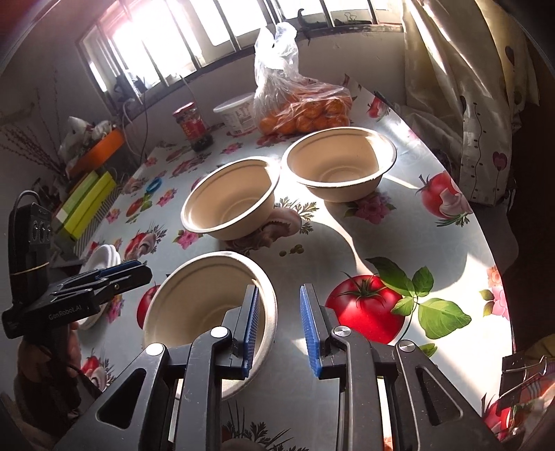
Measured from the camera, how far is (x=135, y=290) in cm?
26.6

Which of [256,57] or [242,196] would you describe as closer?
[242,196]

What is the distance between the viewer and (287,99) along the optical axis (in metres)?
0.38

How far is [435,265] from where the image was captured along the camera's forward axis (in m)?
0.15

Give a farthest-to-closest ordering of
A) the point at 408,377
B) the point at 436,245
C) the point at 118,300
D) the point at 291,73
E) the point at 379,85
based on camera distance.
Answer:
the point at 379,85
the point at 291,73
the point at 118,300
the point at 436,245
the point at 408,377

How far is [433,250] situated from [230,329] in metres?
0.19

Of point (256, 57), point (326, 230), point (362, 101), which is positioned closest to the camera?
point (326, 230)

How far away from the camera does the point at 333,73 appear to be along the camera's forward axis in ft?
1.54

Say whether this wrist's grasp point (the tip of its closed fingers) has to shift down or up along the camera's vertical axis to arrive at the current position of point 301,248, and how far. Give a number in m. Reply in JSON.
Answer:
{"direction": "up", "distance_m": 0.024}

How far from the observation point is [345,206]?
236 mm

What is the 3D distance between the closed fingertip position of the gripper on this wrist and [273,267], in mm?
88

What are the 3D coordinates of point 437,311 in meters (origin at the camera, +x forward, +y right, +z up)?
(0.131, 0.131, -0.062)

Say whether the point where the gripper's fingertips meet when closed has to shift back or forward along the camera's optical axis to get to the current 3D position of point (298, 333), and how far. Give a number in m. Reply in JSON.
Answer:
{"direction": "forward", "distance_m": 0.035}

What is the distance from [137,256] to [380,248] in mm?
369

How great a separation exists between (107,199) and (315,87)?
74.7cm

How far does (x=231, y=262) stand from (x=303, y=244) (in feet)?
0.28

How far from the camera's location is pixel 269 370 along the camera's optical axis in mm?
151

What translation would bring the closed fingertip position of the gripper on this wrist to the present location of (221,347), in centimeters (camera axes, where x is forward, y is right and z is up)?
(-5.7, -2.2, -0.6)

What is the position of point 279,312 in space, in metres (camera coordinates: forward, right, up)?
(0.184, 0.002, -0.068)

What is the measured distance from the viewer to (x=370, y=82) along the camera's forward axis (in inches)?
18.40

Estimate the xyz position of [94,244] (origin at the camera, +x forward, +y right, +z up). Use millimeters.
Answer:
(429, -502, -22)

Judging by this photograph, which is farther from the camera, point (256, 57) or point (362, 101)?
point (362, 101)

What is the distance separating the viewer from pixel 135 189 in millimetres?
555

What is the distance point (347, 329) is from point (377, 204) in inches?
7.16

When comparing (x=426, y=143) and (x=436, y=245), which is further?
(x=426, y=143)

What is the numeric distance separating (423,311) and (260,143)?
418mm

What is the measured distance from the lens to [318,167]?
27.1 cm
